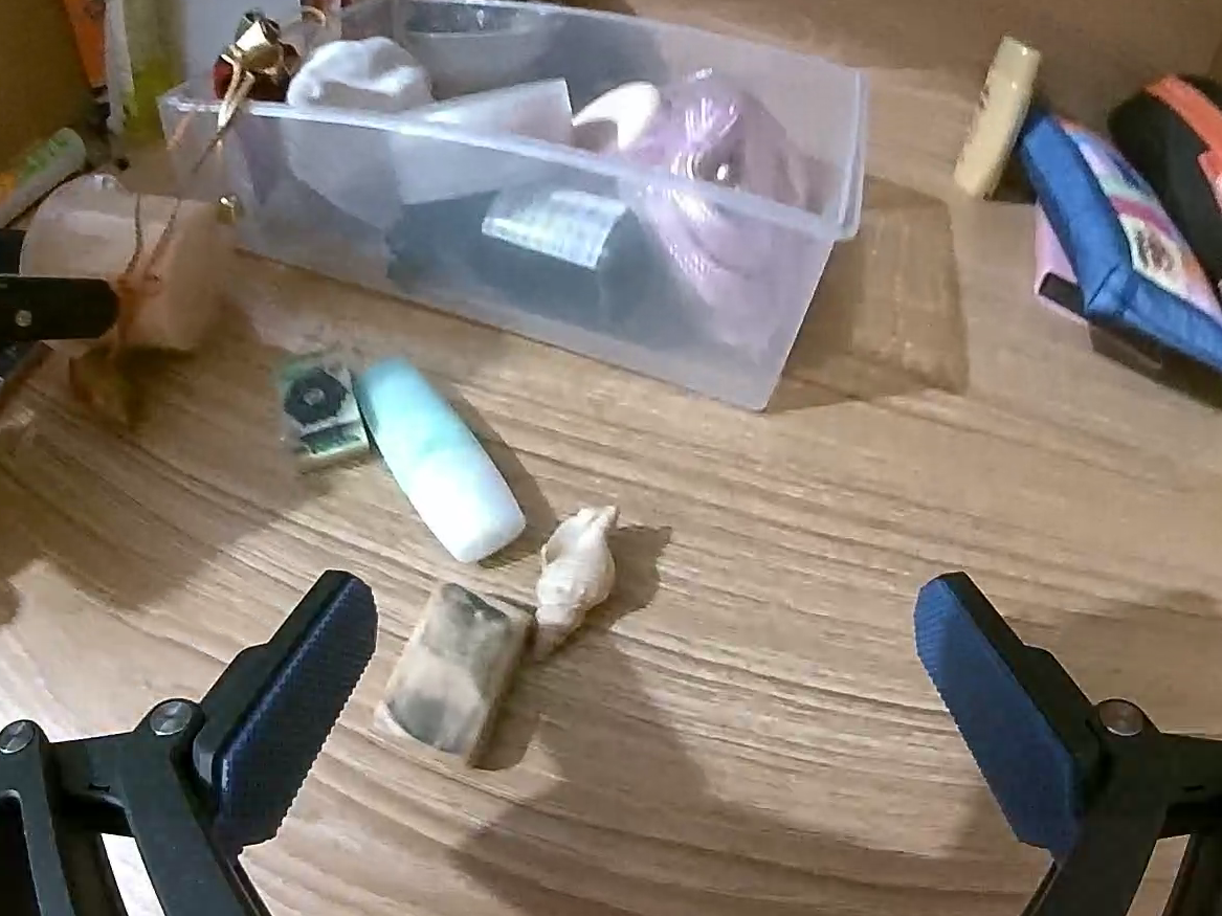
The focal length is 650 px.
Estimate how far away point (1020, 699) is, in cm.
6.8
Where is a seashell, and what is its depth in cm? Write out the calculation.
Position in the image: (577, 565)
Edges: (539, 577), (615, 580)
Apparent size = √((615 - 539)² + (580 - 577)²) = 76 px
Physical size ≈ 1.8 cm
Depth = focal length × physical size / apparent size = 650 × 1.8 / 76 = 15.4 cm
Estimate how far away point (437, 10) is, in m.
0.288
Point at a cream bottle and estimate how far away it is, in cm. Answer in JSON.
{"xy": [1000, 118], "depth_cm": 30.1}
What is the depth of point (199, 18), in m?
0.293
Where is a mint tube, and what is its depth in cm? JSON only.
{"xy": [438, 451], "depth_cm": 16.4}
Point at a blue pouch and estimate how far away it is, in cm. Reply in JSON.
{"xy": [1134, 247], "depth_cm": 21.1}
